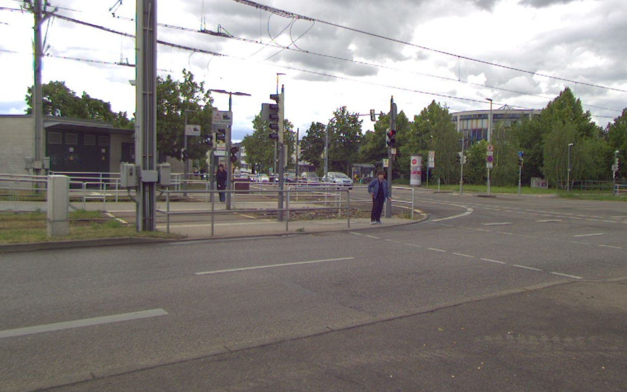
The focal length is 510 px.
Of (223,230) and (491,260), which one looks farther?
(223,230)

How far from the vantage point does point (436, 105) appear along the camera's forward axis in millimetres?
62621

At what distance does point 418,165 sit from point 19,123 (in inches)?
2164

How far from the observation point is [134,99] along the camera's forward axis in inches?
433

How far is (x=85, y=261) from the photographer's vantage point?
7740 millimetres

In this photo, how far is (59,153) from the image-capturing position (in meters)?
27.7

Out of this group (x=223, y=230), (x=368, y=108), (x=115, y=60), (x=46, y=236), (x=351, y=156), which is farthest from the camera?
(x=351, y=156)

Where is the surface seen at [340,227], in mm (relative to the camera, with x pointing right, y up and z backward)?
(691, -760, -12935)

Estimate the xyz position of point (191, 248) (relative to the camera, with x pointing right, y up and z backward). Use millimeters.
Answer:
(-2255, -917, -9332)

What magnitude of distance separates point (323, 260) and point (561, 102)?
68.1m

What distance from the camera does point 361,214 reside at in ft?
54.9

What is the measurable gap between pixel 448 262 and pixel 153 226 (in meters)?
6.73

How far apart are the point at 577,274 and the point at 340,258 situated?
3.63 m

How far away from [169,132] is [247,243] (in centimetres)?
2701

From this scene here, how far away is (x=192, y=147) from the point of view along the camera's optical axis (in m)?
32.4

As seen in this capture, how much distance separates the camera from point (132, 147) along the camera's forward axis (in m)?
11.0

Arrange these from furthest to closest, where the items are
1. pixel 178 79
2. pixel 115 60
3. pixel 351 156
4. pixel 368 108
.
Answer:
pixel 351 156
pixel 368 108
pixel 178 79
pixel 115 60

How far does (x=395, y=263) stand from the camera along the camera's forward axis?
823 centimetres

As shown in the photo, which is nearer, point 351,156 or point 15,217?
point 15,217

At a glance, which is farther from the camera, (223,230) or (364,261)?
(223,230)

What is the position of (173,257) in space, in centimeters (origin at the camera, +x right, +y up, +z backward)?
(-229, -97, -828)

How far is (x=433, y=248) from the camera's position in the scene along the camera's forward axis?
986 cm

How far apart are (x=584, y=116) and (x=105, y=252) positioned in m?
69.8
